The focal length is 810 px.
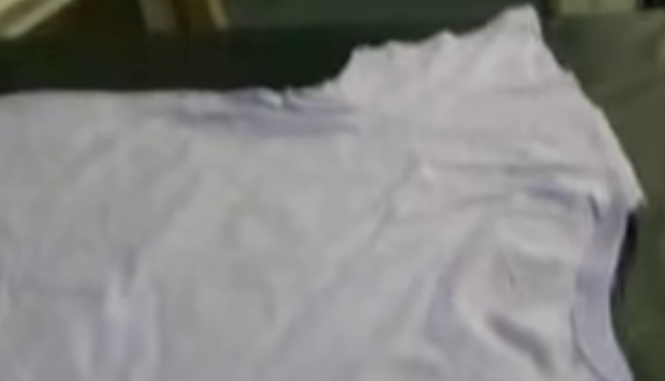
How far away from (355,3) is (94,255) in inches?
110.93

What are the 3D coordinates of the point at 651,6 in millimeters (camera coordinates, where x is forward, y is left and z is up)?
(2378, -940, 539)

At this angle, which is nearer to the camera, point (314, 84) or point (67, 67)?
point (314, 84)

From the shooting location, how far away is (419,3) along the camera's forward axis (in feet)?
10.016

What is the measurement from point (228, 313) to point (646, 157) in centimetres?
25.7

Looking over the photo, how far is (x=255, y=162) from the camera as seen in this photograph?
0.537 metres

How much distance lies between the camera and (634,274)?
381 mm

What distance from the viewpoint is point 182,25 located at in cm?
144.2

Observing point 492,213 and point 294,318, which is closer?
point 294,318

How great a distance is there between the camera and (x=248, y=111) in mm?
594

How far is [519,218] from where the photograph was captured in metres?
0.427

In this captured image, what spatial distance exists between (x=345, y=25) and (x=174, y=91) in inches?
6.32

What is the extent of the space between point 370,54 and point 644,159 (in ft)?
0.831

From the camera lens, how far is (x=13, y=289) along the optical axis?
1.503ft

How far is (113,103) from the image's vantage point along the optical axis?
2.175 feet

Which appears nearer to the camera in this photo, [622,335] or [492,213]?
[622,335]

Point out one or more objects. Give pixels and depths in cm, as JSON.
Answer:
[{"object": "T-shirt", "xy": [226, 279], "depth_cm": 43.1}]

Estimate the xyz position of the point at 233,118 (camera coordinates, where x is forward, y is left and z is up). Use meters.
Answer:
(0.594, 0.071, 0.051)
